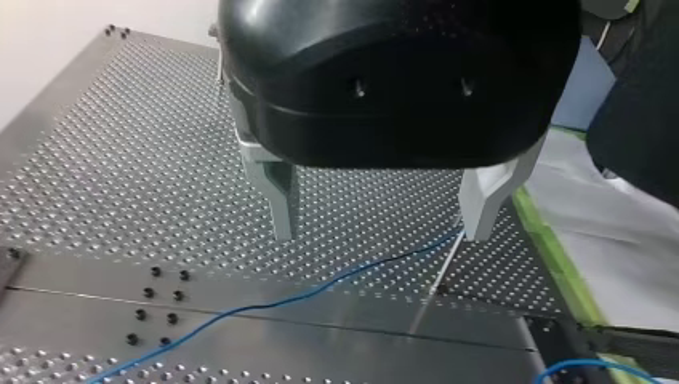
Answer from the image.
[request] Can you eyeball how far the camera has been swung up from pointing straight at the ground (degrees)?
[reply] roughly 56 degrees
